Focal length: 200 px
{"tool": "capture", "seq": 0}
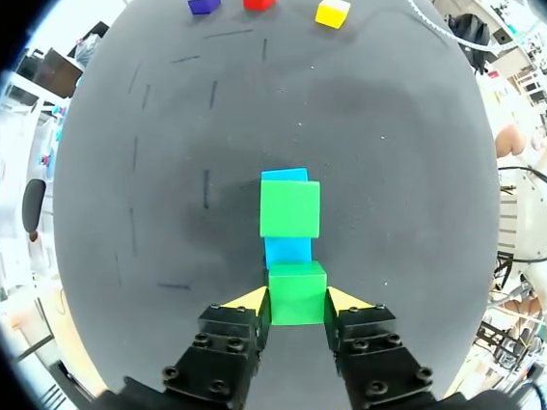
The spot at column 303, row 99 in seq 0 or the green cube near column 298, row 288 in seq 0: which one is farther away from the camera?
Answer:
spot at column 303, row 99 in seq 0
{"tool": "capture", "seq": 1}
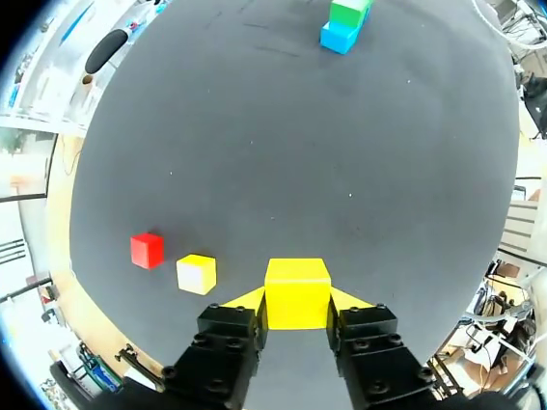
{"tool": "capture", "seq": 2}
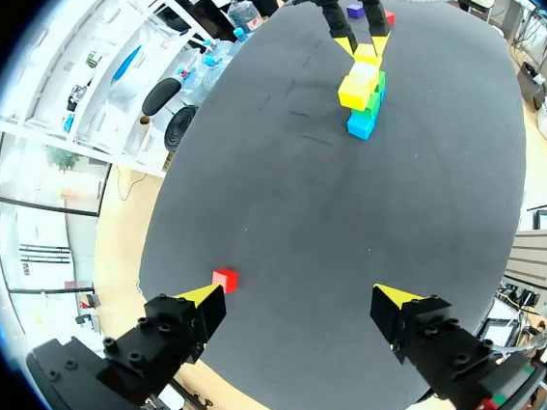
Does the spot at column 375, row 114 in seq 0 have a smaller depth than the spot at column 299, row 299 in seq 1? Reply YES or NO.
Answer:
NO
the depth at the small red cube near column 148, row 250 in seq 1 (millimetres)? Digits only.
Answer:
186
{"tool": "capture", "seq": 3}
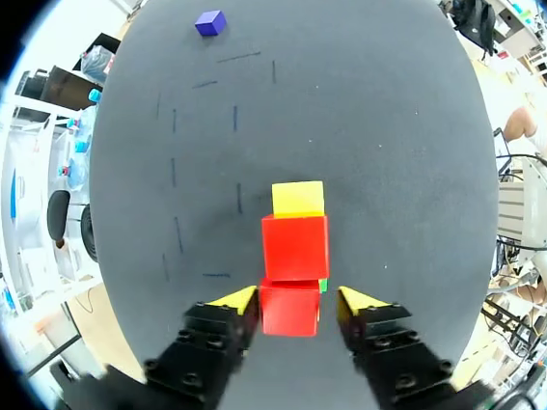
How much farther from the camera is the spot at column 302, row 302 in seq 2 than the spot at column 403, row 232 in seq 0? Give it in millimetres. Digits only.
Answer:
110
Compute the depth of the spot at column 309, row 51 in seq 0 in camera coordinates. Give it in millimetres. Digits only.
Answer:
165
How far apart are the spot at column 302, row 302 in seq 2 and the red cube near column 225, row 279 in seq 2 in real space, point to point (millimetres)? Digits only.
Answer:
122
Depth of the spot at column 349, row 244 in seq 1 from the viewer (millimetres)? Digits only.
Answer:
178
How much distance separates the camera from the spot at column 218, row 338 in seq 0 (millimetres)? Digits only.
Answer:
68
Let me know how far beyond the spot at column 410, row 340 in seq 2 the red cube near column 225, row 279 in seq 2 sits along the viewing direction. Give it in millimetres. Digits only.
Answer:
240
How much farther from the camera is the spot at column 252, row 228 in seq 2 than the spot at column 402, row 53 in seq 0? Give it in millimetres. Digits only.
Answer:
156
